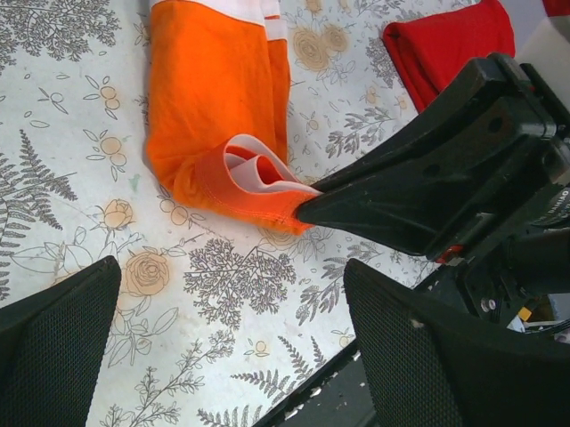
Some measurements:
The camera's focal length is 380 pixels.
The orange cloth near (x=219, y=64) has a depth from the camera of 25.8 cm.
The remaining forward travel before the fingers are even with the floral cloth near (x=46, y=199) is 6.3 cm.
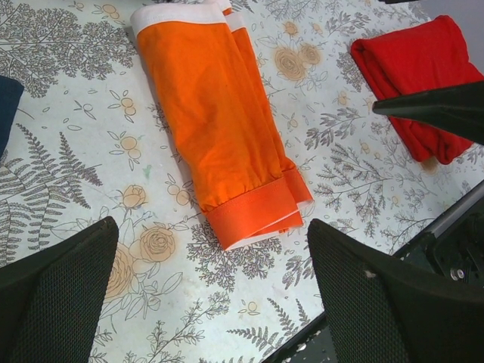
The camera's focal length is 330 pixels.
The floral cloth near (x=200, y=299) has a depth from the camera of 24.1 cm.
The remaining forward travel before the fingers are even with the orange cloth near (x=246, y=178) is 8.7 cm.
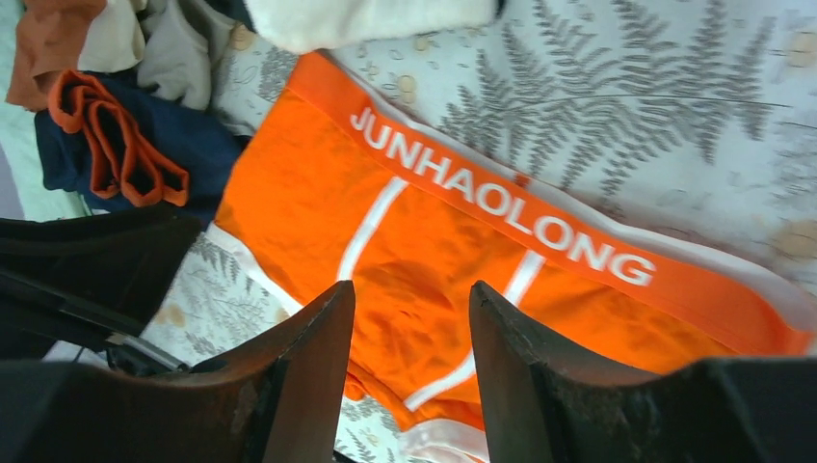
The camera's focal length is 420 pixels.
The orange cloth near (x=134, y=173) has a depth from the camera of 31.6 cm.
